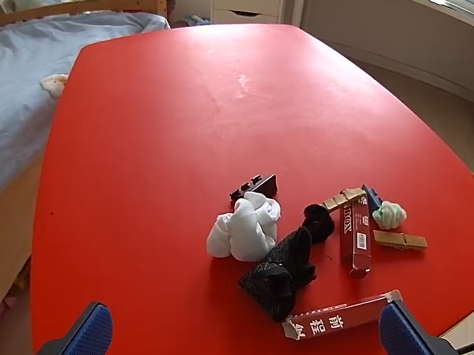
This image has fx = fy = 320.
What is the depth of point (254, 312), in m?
0.23
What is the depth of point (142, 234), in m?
0.27
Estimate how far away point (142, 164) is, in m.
0.32
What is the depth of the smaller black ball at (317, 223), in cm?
27.8
